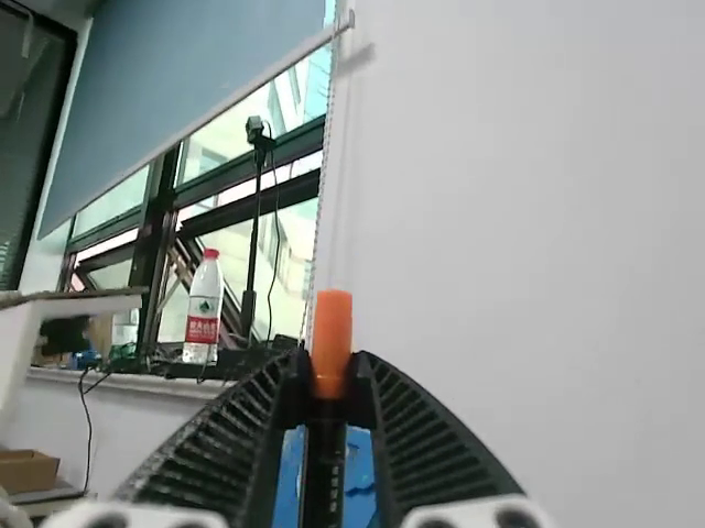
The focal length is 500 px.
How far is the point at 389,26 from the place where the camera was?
73.7 centimetres

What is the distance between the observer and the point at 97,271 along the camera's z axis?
6.660 feet

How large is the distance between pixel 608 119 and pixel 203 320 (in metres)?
0.776

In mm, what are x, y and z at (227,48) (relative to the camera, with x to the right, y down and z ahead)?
(-308, -488, 1127)

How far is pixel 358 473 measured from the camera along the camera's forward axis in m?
0.523

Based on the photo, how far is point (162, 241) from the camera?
1.555 metres

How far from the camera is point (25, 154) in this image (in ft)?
7.567

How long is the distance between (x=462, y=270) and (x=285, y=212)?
721mm

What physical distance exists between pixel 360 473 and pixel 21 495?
985 mm

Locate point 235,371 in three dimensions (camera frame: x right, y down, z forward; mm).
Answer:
(-204, 169, 790)

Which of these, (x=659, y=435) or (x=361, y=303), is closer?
(x=659, y=435)

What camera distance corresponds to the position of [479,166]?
1.837 ft

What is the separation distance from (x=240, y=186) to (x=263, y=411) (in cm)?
131.0

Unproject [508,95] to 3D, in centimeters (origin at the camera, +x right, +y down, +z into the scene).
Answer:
(16.3, -19.1, 56.0)

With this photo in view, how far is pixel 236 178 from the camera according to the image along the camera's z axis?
135.2cm

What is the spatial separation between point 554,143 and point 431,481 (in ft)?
1.590

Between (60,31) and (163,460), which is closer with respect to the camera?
(163,460)

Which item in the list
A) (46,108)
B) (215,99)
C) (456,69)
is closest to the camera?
(456,69)

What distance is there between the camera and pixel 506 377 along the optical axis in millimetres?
473

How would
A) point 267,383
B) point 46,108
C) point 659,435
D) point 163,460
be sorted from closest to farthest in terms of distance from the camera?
1. point 163,460
2. point 267,383
3. point 659,435
4. point 46,108

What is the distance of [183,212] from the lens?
156.6cm

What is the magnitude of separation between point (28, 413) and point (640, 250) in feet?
5.841

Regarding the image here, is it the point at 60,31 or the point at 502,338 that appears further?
the point at 60,31
